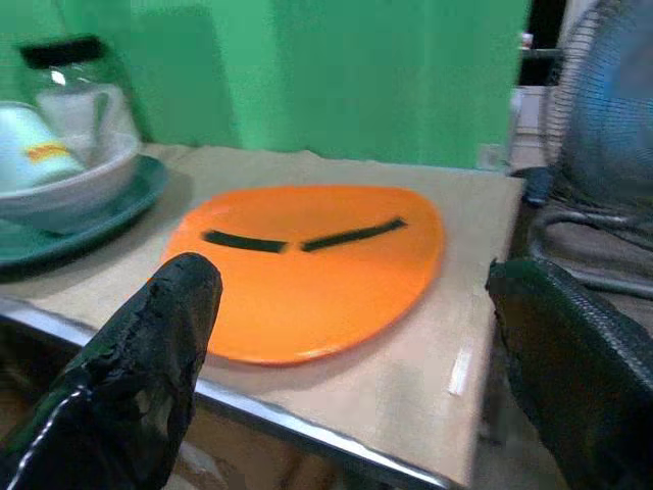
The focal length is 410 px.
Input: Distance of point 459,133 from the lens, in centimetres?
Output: approx. 42.7 cm
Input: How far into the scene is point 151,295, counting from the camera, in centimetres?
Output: approx. 7.7 cm
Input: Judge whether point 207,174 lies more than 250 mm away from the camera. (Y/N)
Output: Y
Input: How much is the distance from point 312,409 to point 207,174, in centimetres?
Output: approx. 36.9 cm
